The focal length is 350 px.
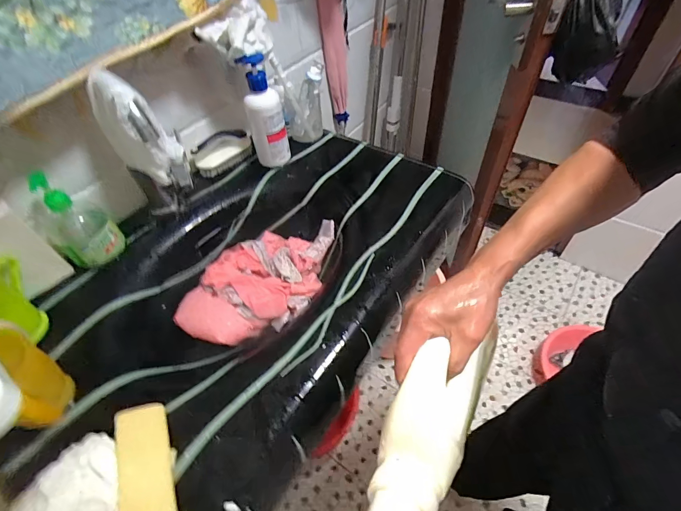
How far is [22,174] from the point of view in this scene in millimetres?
535

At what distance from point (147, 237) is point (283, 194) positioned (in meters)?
0.28

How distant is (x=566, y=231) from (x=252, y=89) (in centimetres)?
58.2

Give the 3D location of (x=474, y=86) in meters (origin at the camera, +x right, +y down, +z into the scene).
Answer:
(0.522, -0.658, 1.352)

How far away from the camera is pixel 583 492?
40.3 centimetres

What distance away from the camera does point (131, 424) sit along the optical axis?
408mm

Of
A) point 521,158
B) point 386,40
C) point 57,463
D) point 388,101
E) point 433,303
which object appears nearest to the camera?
point 433,303

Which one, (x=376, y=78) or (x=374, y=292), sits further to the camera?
(x=376, y=78)

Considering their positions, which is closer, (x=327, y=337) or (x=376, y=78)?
(x=327, y=337)

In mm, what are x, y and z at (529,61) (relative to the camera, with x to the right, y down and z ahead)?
(375, -385, 687)

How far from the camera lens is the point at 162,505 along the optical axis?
0.37 m

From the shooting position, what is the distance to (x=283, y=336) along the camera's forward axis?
0.53 meters

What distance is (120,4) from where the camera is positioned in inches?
19.47

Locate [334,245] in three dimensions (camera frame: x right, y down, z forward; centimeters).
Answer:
(-1.2, -1.9, 64.8)

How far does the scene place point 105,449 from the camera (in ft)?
1.28

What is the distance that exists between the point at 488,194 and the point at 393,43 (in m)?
0.65

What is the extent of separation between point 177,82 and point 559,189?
639 millimetres

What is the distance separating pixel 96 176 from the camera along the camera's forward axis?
607mm

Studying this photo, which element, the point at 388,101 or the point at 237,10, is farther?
the point at 388,101

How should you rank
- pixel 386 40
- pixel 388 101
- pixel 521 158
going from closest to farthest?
1. pixel 386 40
2. pixel 388 101
3. pixel 521 158

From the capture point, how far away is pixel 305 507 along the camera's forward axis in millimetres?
1011

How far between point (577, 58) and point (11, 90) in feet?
2.95

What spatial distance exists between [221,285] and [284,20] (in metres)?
0.61
